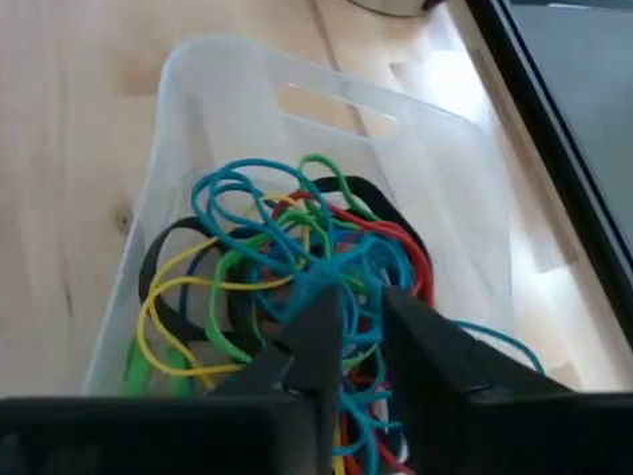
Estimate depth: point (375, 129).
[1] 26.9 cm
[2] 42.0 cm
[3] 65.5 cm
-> [1] 26.9 cm
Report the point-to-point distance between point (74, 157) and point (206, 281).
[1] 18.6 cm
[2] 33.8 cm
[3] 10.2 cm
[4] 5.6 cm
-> [3] 10.2 cm
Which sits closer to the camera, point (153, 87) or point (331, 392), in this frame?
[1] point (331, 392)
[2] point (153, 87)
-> [1] point (331, 392)
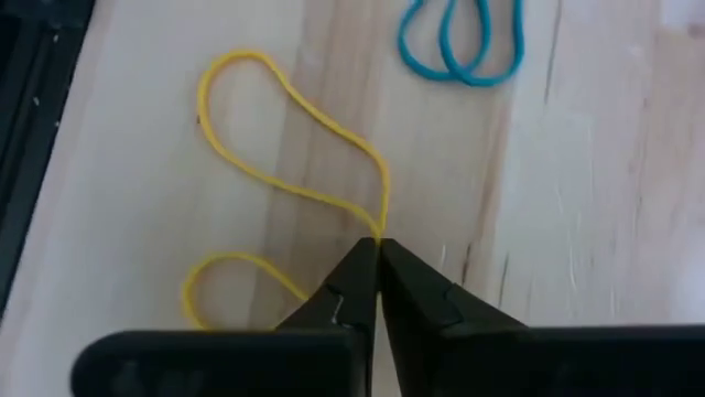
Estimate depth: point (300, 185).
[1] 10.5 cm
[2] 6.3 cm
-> [1] 10.5 cm
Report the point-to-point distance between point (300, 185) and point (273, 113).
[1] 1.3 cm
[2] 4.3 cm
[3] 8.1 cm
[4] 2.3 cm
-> [4] 2.3 cm
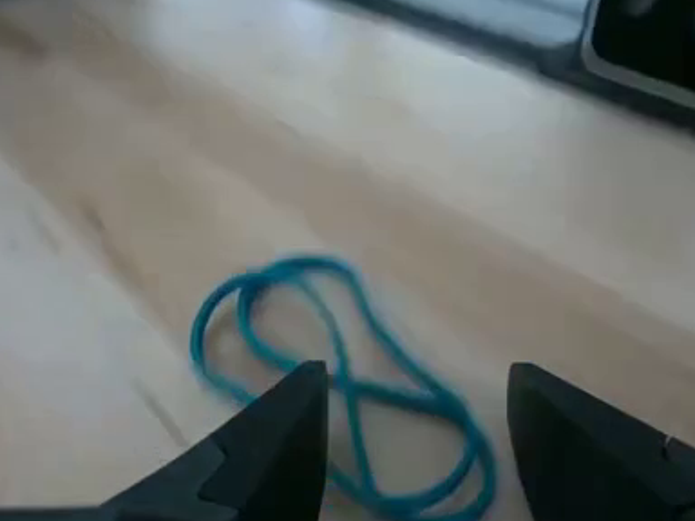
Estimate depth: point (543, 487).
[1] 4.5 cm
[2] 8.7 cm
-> [2] 8.7 cm
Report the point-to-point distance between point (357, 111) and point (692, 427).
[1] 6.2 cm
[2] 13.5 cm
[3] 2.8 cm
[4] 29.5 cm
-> [2] 13.5 cm
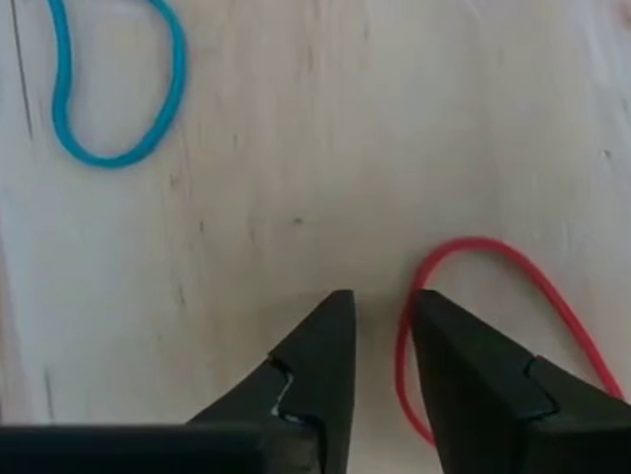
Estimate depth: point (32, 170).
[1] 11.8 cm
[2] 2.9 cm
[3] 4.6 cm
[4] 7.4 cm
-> [1] 11.8 cm
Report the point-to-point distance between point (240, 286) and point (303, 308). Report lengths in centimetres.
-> 1.4 cm
